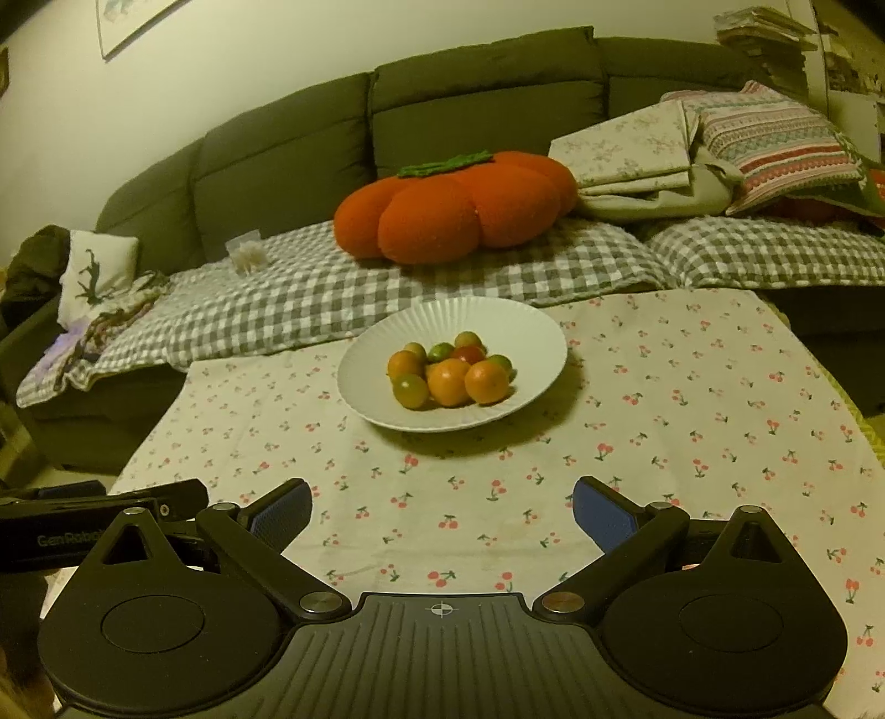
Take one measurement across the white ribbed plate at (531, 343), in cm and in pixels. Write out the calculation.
Actual size ≈ 20.9 cm
Opposite edges: (336, 378), (567, 351)
Size in the image = √((567 − 336)² + (378 − 351)²) = 233 px
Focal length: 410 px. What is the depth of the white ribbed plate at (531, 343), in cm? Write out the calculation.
Depth = focal length × actual size ÷ size in the image = 410 × 20.9 ÷ 233 = 36.8 cm
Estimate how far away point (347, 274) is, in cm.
55.4
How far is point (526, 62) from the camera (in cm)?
75.4
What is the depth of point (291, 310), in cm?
53.9
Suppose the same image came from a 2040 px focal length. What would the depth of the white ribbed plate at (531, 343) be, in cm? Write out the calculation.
Depth = focal length × actual size ÷ size in the image = 2040 × 20.9 ÷ 233 = 183.0 cm
